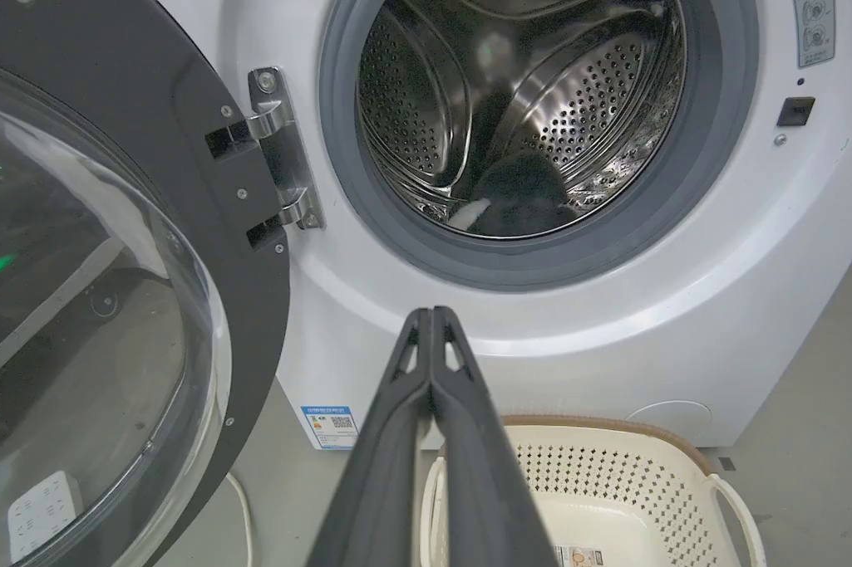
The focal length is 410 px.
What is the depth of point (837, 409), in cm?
65.6
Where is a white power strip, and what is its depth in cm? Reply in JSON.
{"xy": [47, 507], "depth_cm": 30.5}
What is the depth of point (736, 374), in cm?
50.3
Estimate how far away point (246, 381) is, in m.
0.386
